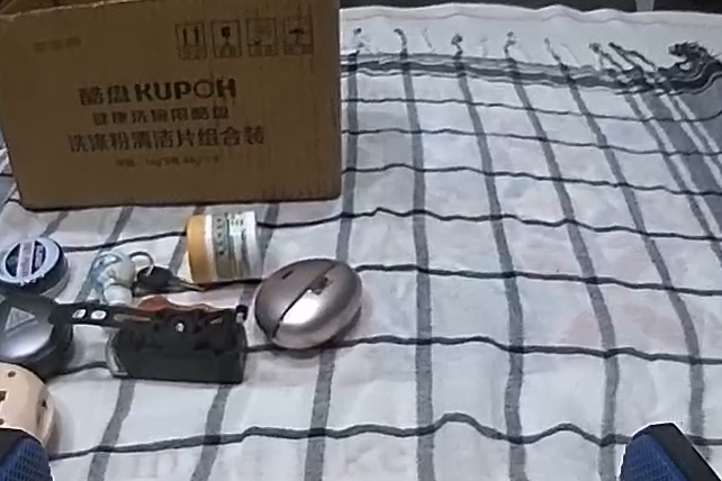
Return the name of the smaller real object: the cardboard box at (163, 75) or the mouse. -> mouse
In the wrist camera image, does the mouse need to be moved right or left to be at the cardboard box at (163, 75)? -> left
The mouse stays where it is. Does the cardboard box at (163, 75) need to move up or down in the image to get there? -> down
